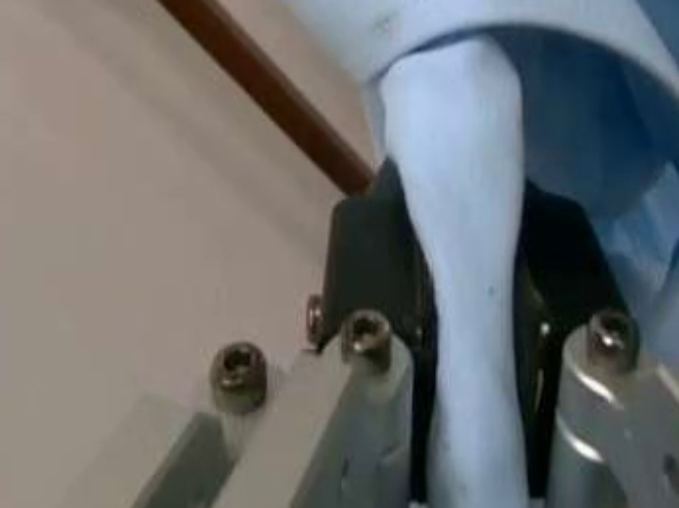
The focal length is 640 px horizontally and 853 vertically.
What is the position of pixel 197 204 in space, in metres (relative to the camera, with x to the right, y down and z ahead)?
(-0.179, -0.048, 0.821)

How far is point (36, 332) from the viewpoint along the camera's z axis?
595 millimetres

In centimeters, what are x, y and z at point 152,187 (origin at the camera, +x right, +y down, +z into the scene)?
(-22.2, -6.1, 77.4)

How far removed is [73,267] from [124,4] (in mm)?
330

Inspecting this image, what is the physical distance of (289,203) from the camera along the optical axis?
97.5 centimetres

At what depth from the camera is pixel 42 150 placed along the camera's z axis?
2.223 feet

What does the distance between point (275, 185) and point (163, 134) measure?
0.647 feet

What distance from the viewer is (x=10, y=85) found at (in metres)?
0.680

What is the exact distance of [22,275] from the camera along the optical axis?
60.7cm

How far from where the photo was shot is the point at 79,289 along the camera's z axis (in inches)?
25.51

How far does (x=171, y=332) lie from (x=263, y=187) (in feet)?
0.901

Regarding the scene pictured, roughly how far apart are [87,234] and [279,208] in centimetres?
32.1

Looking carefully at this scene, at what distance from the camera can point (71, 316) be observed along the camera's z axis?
629 millimetres

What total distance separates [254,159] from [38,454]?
0.473 meters

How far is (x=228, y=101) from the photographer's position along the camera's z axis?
0.951 metres

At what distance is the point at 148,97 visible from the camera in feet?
2.704

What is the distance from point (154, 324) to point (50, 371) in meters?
0.126

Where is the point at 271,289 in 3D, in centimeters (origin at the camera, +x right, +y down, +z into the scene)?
(-8.9, 3.4, 86.9)
